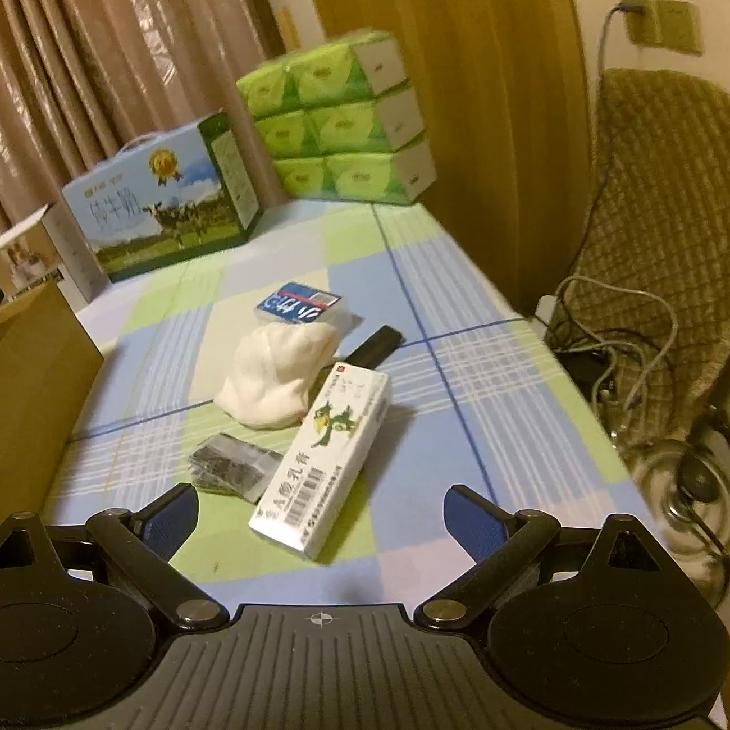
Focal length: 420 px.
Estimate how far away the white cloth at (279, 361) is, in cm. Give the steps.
Actual size ≈ 8.8 cm
Opposite edges: (249, 426), (297, 324)
Apparent size = √((297 - 249)² + (426 - 324)²) = 113 px
Depth = focal length · actual size / apparent size = 420 · 8.8 / 113 = 32.7 cm
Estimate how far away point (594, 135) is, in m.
0.535
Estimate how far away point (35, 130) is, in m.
1.066
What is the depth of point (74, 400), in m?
0.420
